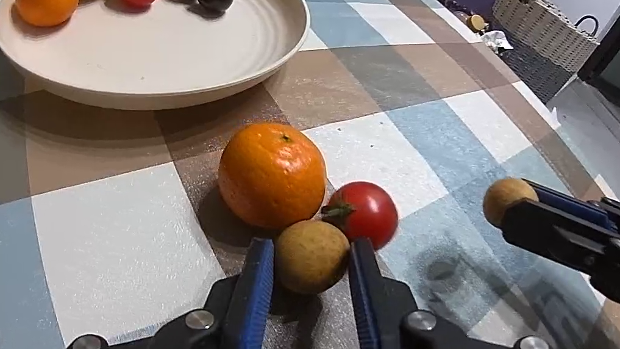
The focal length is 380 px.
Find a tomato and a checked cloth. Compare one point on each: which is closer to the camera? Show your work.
Tomato: pixel (365, 208), depth ≈ 16.2 cm
Checked cloth: pixel (16, 208), depth ≈ 13.6 cm
Comparison: 13.6 < 16.2
Closer to the camera: checked cloth
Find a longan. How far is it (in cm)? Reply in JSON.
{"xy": [310, 263], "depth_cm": 13.8}
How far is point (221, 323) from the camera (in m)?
0.079
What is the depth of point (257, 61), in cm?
24.7
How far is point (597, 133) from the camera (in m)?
1.776
